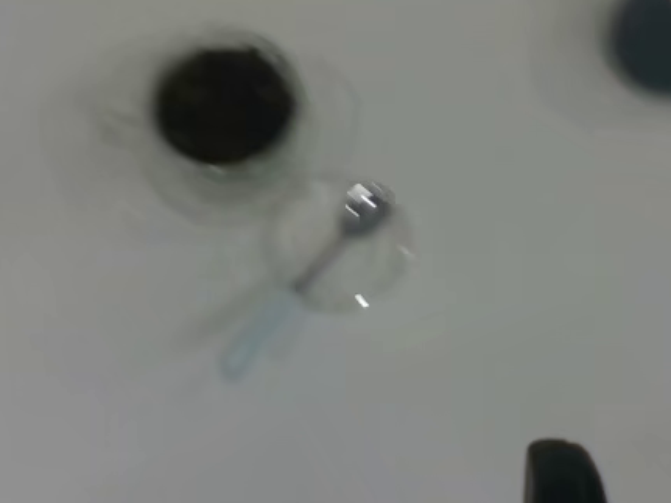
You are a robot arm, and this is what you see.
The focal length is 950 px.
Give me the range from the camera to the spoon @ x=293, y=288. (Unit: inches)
22.8 inches
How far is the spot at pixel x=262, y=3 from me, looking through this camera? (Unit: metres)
0.638 metres
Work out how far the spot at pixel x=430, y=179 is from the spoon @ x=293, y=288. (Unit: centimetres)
11.1 centimetres
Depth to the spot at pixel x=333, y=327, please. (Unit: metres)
0.571 metres
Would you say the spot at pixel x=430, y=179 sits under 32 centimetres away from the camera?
No
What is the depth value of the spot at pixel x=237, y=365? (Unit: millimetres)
564 millimetres
